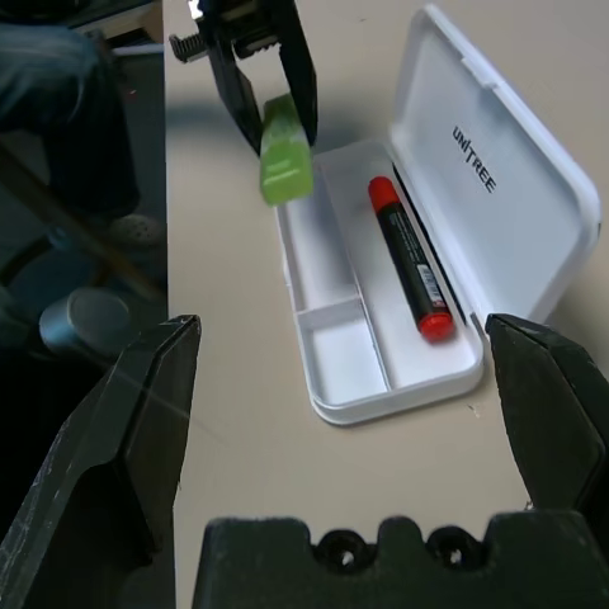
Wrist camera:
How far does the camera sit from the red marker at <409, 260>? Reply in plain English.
In camera coordinates, the red marker at <409, 260> has a depth of 27.2 cm.
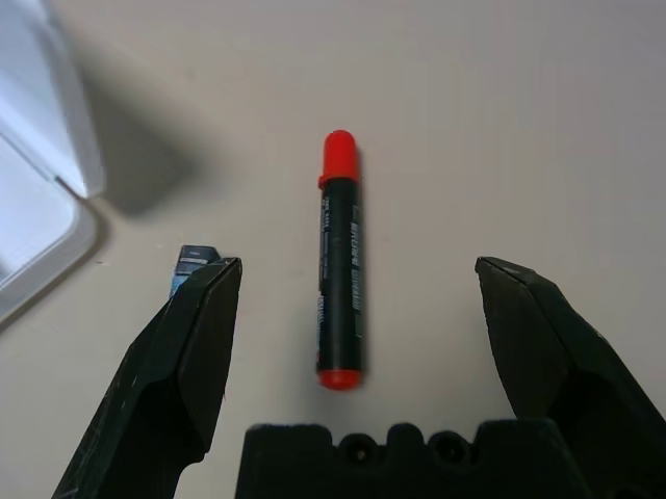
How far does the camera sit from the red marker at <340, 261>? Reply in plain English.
In camera coordinates, the red marker at <340, 261> has a depth of 17.7 cm.
